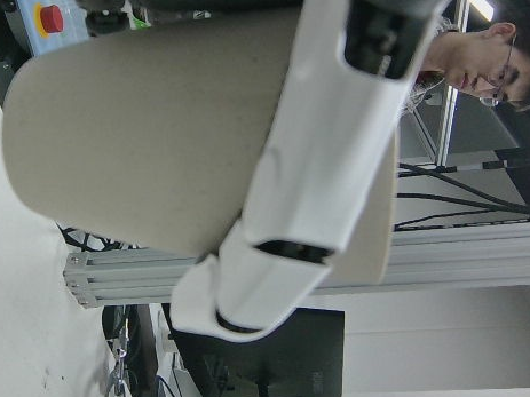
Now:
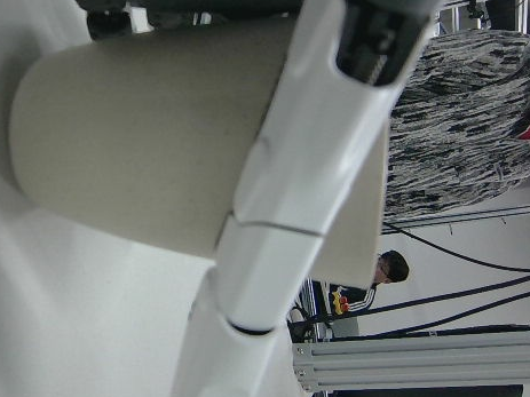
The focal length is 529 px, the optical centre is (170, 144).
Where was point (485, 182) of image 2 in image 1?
hidden
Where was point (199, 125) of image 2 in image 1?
moved
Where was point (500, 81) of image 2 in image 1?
hidden
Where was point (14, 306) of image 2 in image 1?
out of view
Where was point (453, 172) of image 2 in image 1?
hidden
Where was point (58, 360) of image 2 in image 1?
out of view
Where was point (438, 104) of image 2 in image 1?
hidden
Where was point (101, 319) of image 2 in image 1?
out of view
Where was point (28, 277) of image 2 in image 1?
out of view
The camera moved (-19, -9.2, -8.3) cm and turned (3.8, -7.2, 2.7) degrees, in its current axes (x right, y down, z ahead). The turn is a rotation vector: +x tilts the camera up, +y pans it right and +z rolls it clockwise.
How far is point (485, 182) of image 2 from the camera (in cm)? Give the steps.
Match in image 1: hidden, so can't triangulate
Depth ≈ 137.8 cm
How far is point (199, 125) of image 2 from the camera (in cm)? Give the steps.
Match in image 1: it moved, so can't triangulate
Depth ≈ 11.6 cm
